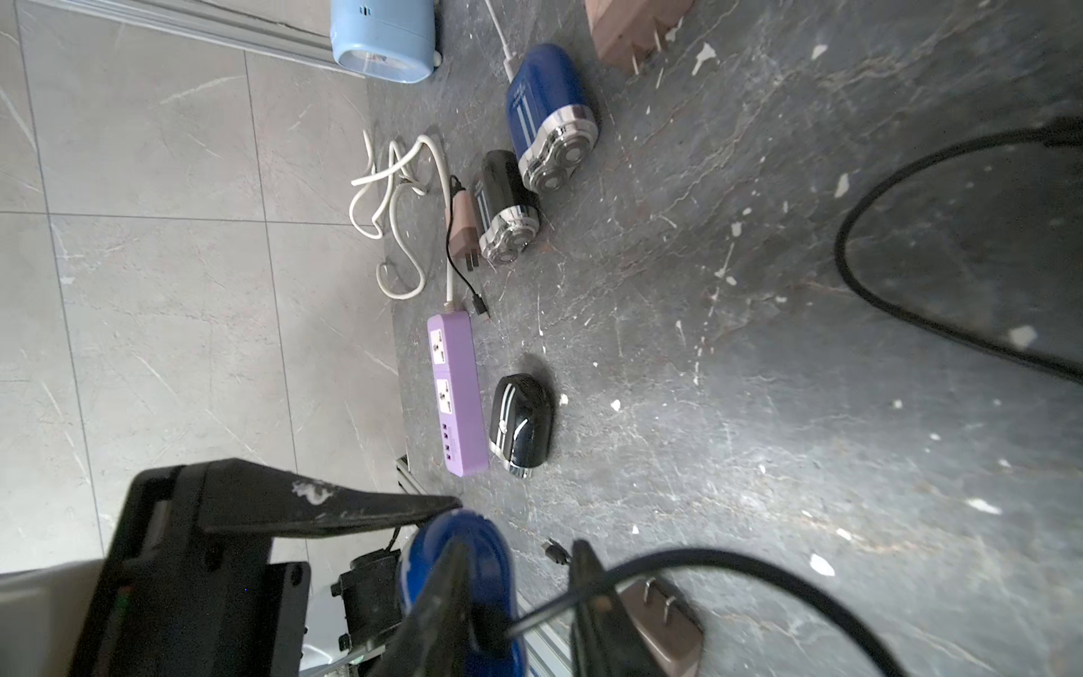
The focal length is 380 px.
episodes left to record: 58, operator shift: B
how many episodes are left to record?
58 episodes
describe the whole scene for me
A grey marble-patterned surface holds blue and black electric shavers, a purple power strip with a white cord, some brown plug adapters and a light blue device near the top. A black gripper reaches in from the bottom left around a blue object, with a black cable running across in front. Pale floor tiles show on the left.
is the black shaver @ (522,425) thinner than 10 centimetres across
yes
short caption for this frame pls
Gripper over shavers and a power strip
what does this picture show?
A robot gripper is holding a blue object over a grey marbled surface with electric shavers, plugs, cables and a purple power strip on it.
